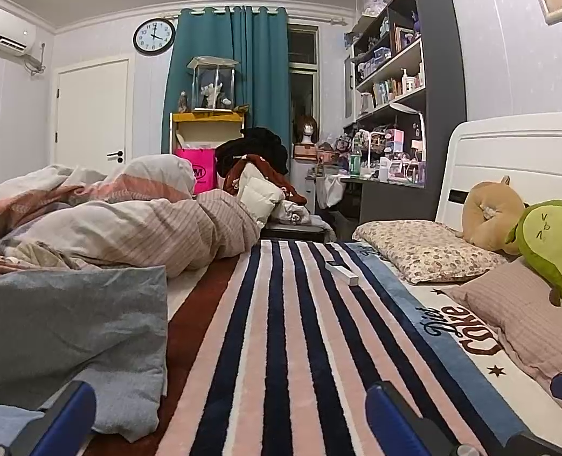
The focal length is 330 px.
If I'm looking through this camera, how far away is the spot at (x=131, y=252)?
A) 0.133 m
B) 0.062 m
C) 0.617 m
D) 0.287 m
C)
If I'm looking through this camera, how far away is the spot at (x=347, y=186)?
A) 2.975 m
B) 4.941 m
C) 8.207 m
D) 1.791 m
D)
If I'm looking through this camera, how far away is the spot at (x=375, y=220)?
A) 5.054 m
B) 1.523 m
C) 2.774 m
B)
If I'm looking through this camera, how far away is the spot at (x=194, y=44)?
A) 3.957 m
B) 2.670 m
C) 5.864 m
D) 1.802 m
B)
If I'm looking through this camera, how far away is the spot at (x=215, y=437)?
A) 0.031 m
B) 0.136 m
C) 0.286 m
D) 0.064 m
C)
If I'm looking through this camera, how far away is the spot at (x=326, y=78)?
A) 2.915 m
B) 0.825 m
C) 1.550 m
A)
